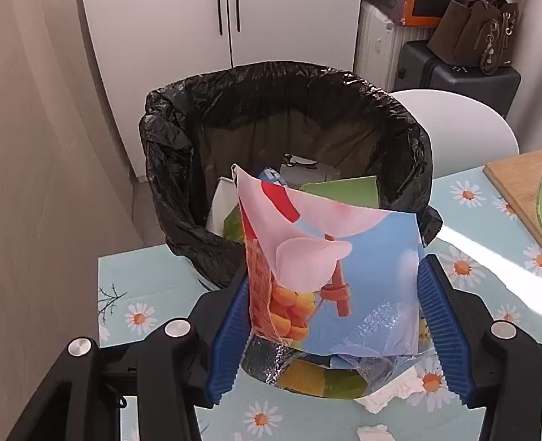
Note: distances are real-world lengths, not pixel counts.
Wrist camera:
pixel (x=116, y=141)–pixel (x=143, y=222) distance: 0.351 metres
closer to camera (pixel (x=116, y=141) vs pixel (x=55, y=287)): Pixel (x=55, y=287)
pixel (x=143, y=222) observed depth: 1.404 metres
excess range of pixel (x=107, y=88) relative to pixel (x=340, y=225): 1.001 metres
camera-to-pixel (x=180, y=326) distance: 0.085 metres
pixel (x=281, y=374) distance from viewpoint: 0.125 metres
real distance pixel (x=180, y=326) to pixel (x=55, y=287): 0.685 metres
